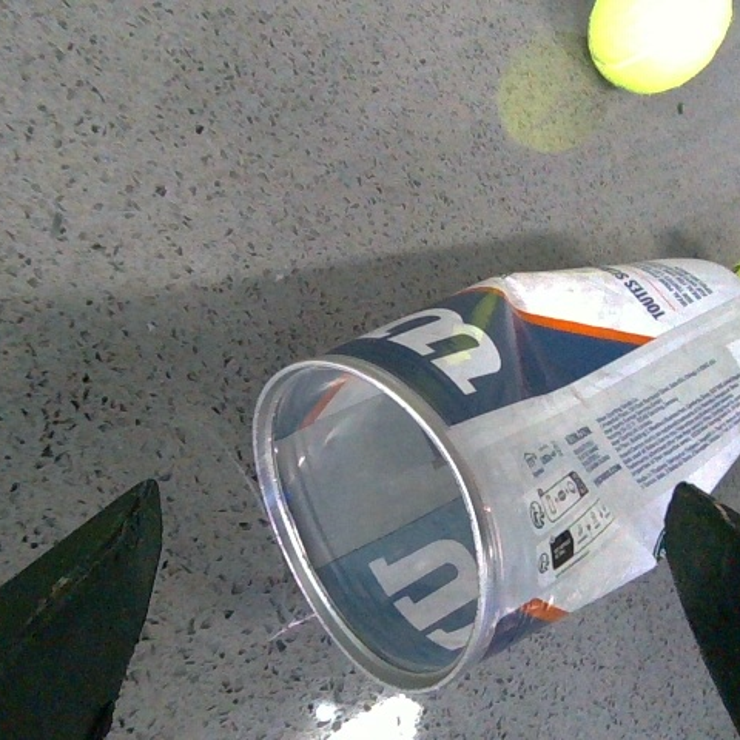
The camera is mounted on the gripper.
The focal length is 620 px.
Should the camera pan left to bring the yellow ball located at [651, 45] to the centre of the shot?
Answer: No.
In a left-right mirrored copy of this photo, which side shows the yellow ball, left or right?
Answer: Left.
